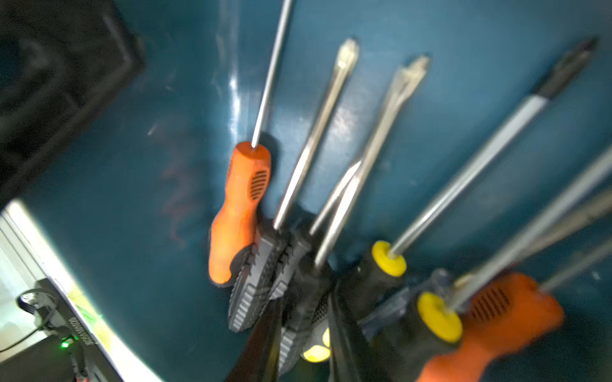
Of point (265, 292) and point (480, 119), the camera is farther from point (265, 292).
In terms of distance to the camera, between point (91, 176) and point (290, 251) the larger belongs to point (290, 251).
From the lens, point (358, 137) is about 8.0 centimeters away.
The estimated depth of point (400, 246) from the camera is 8.4 centimeters.
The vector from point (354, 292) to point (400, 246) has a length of 2.6 centimeters.
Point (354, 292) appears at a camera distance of 9.0 centimeters.
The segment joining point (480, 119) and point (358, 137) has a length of 3.6 centimeters.
